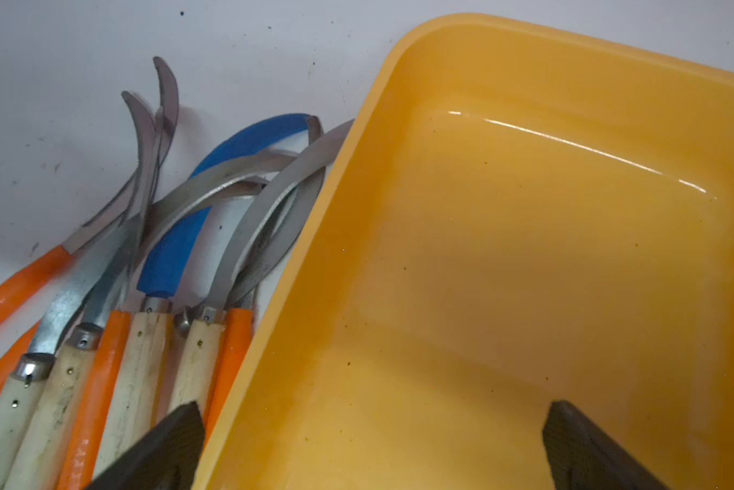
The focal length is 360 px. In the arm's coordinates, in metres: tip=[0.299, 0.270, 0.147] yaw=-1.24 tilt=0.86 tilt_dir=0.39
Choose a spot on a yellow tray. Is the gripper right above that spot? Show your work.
Yellow tray: at (604, 257)
Where the gripper would land: (395, 398)
Gap right in the image ≈ 0.135 m
Gap up in the image ≈ 0.077 m
Image right, in the arm's axes = (cos(yaw), sin(yaw)) = (cos(-1.24), sin(-1.24)) = (0.325, -0.946)
Image up, in the arm's axes = (-sin(yaw), cos(yaw)) = (0.946, 0.325)
Move = gap right * image right + gap up * image up = 0.135 * (0.325, -0.946) + 0.077 * (0.946, 0.325) = (0.117, -0.103) m
Target = tip + move = (0.299, 0.270) + (0.117, -0.103) = (0.416, 0.167) m
Distance to move = sqrt(0.117^2 + (-0.103)^2) = 0.156 m
Lined up (within 0.02 m)? 0.156 >= 0.02, so no
